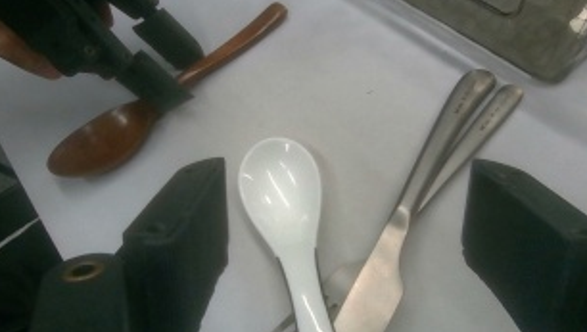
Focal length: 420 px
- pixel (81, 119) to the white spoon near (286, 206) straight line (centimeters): 16.5
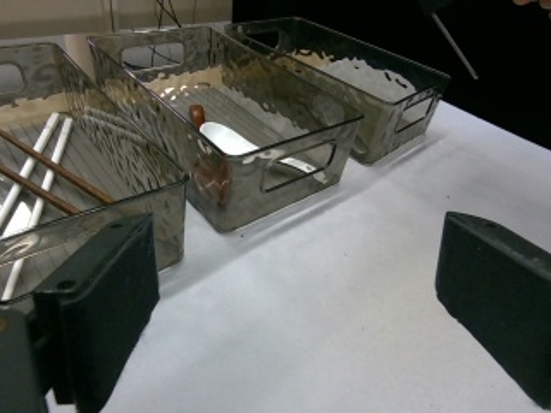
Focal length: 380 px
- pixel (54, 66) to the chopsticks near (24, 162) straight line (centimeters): 10.8
